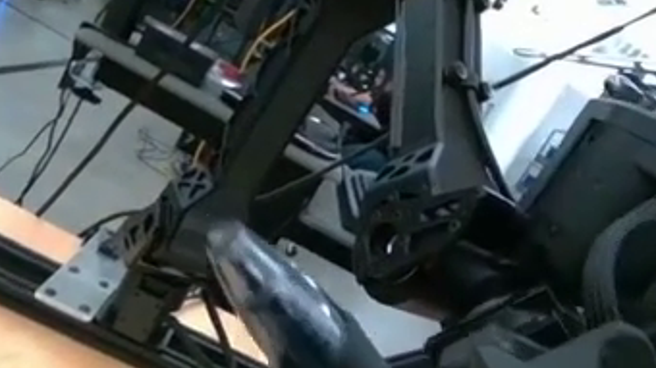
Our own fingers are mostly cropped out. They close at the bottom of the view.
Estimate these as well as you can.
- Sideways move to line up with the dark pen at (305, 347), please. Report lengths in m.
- 0.015 m left
